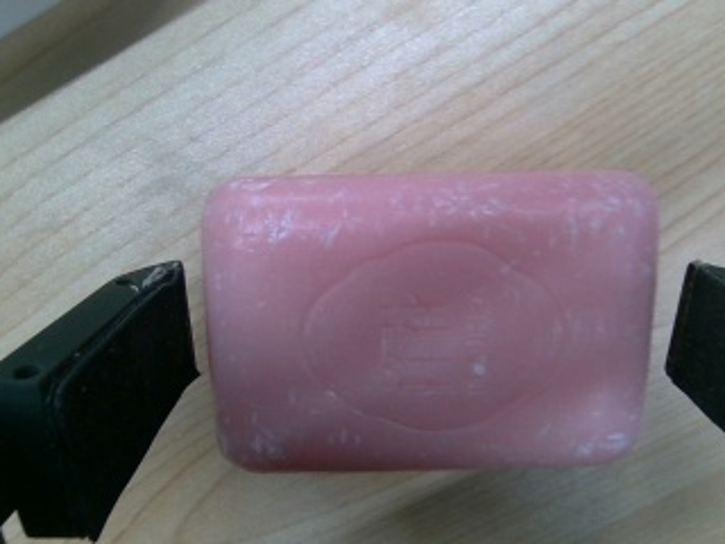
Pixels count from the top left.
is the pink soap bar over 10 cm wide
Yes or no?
no
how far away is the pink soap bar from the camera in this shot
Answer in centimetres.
7.2 cm
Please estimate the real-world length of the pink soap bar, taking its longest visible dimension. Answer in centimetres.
6.6 cm
